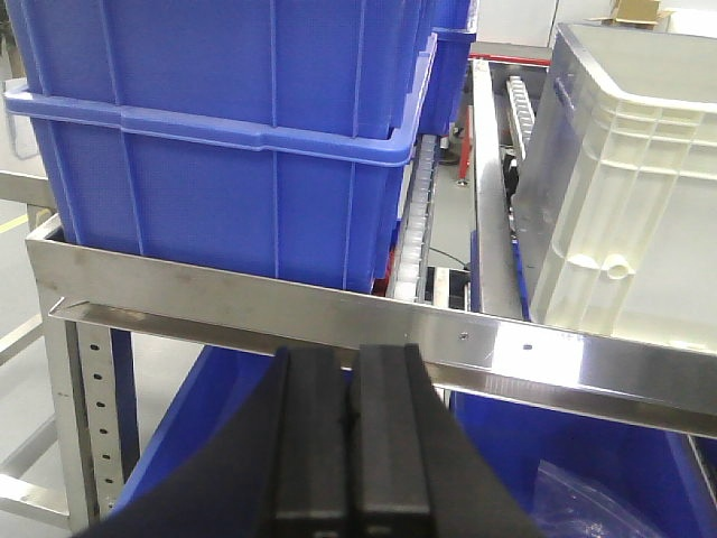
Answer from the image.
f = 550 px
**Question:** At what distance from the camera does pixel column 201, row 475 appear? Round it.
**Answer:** 3 inches

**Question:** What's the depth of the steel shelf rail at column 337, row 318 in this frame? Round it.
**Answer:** 21 inches

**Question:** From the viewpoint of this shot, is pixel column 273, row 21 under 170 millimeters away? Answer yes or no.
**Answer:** no

